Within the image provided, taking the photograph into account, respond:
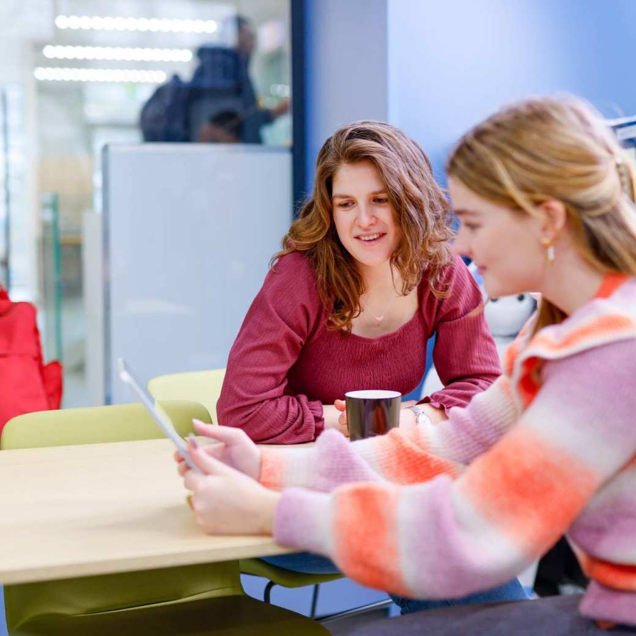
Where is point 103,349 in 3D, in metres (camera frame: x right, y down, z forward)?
(-0.90, 0.13, 3.66)

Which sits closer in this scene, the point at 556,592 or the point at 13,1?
the point at 556,592

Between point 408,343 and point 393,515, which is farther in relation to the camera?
point 408,343

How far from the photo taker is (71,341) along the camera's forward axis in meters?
3.77

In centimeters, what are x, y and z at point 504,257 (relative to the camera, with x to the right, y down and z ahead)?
(23, -8, 109)

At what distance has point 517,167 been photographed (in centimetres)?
105

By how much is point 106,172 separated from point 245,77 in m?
0.77

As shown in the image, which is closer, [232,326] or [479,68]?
[479,68]

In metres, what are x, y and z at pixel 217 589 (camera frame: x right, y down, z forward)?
(-0.20, 0.55, 1.78)

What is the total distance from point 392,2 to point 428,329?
143 cm

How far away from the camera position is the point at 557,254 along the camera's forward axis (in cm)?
108

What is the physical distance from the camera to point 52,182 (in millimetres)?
3678

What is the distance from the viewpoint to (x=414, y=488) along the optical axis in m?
1.03

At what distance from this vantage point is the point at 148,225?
3619mm

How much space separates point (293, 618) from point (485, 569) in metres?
0.68

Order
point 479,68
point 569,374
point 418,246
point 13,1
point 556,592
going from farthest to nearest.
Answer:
point 13,1 > point 479,68 > point 418,246 > point 556,592 > point 569,374

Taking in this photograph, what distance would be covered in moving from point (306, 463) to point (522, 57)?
2.18 meters

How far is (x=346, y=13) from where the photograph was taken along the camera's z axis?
3.29m

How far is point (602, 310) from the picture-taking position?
100 centimetres

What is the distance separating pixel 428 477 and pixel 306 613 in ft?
5.38

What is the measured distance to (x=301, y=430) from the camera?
65.9 inches

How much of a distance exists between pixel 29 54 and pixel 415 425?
2.86 meters

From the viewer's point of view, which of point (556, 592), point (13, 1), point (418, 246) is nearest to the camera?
point (556, 592)
